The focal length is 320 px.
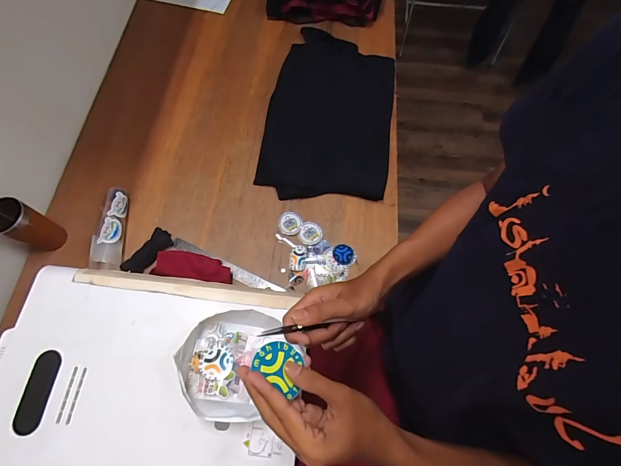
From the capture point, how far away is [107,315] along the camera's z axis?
553 mm

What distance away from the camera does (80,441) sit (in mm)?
493

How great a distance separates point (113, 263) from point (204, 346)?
0.36 meters

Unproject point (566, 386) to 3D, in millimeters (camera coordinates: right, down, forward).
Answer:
(187, 112, 232)

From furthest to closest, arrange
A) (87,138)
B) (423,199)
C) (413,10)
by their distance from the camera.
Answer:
(413,10), (423,199), (87,138)

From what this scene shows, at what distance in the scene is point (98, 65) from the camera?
0.94 m

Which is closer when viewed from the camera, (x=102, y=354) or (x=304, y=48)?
(x=102, y=354)

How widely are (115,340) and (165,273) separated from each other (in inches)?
7.57

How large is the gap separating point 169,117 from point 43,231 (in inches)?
17.33

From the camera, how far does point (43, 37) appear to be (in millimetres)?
763

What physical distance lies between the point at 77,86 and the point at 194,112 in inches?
11.54

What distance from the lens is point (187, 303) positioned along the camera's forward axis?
22.47 inches

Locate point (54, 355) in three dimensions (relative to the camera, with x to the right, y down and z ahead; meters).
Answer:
(-0.428, 0.205, 0.531)

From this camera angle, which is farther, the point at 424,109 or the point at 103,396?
the point at 424,109

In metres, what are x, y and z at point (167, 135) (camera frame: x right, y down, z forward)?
(-0.408, -0.279, 0.907)

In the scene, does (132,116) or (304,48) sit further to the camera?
(304,48)

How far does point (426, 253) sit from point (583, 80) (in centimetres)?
23.9

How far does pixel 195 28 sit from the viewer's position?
1.01 metres

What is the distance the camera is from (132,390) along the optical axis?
1.756 feet

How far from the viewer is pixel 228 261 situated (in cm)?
76.8

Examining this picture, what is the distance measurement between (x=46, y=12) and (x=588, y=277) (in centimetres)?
116.5

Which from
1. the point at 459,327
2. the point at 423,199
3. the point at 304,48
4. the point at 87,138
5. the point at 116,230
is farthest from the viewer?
the point at 423,199

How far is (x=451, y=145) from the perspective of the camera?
1.90 meters
